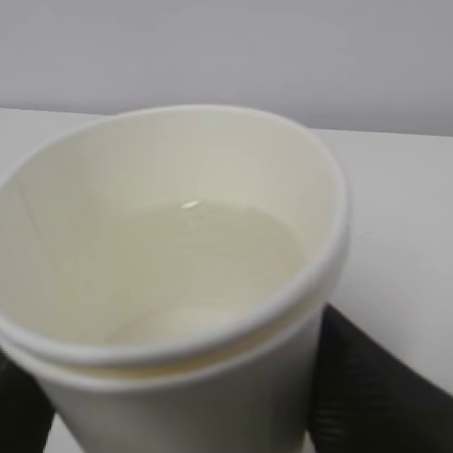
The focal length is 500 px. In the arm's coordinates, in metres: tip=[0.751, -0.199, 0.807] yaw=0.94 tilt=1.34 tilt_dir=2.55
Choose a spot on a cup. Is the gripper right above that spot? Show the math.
Cup: at (198, 410)
Where the gripper would land: (200, 430)
Offset right in the picture ≈ 0.006 m
Offset up in the picture ≈ -0.037 m (measured parallel to the ground, though from here the point appears above the landing spot)
Picture right, in the arm's axes = (cos(yaw), sin(yaw)) = (cos(0.94), sin(0.94)) = (0.590, 0.808)
Picture up, in the arm's axes = (-sin(yaw), cos(yaw)) = (-0.808, 0.590)
Move = offset right * picture right + offset up * picture up = 0.006 * (0.590, 0.808) + (-0.037) * (-0.808, 0.590) = (0.033, -0.017) m
New position = tip + move = (0.751, -0.199) + (0.033, -0.017) = (0.784, -0.216) m
Length of the move = sqrt(0.033^2 + (-0.017)^2) = 0.037 m
Lined up (within 0.02 m)? 0.037 >= 0.02, so no
